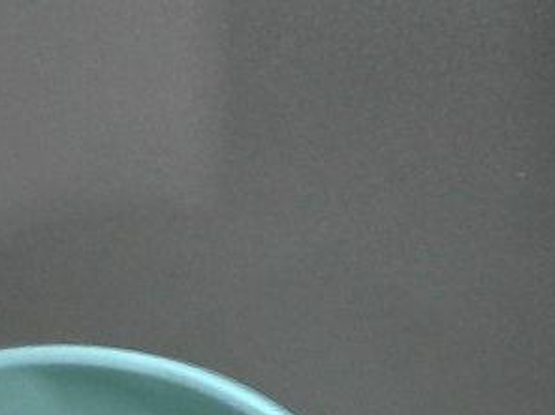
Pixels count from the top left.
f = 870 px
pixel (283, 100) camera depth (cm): 19.8
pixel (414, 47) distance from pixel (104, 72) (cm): 7.2
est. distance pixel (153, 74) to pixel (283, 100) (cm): 3.1
